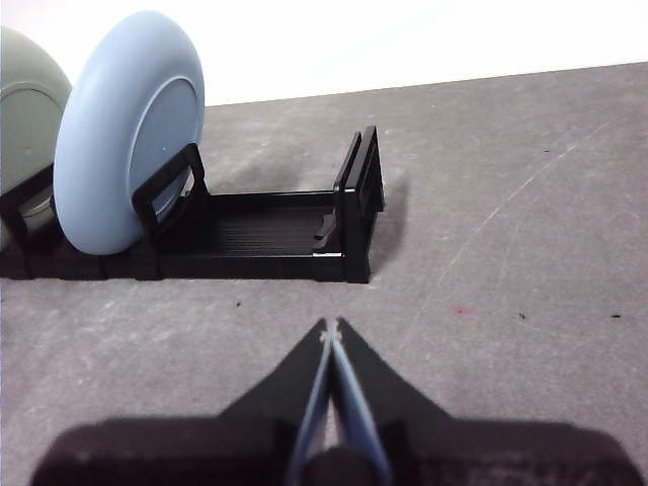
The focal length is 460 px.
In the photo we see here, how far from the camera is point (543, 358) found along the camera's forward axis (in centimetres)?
25.9

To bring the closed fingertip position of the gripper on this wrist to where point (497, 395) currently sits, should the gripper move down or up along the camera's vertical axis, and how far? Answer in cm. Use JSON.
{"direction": "down", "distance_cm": 5.6}

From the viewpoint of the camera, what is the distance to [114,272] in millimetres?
390

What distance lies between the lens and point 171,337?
32.0 cm

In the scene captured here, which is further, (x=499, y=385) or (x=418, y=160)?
(x=418, y=160)

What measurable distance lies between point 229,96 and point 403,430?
82.4 cm

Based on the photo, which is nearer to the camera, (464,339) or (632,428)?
(632,428)

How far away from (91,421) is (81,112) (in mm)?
186

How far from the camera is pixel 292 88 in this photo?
30.90 inches

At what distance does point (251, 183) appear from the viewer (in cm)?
52.0

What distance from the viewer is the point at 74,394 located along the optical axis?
28.9cm

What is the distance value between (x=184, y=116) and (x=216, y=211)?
100mm

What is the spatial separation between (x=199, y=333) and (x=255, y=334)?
0.136 ft

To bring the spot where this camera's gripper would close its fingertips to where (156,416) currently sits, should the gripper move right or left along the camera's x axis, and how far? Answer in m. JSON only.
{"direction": "left", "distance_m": 0.101}

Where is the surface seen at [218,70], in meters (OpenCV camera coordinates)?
(-0.196, -0.295, 0.789)

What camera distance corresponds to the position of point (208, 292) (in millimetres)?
359

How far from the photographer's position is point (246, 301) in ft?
1.123

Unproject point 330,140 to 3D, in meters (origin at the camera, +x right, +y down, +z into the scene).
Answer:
(-0.002, -0.133, 0.596)

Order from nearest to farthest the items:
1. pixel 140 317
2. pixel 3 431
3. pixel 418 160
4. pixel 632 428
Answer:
pixel 632 428, pixel 3 431, pixel 140 317, pixel 418 160

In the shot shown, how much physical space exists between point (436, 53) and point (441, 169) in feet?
1.080

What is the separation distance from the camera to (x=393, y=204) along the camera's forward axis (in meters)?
0.432

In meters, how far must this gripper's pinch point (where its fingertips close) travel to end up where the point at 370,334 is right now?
0.167

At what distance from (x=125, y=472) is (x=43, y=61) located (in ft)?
1.503

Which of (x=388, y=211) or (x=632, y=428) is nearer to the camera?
(x=632, y=428)

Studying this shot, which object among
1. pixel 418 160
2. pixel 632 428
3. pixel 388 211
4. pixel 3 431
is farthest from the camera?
pixel 418 160

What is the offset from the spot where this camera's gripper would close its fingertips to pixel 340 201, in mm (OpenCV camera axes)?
(6, -53, 174)

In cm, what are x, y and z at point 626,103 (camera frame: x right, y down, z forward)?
(34.9, -16.4, 54.3)
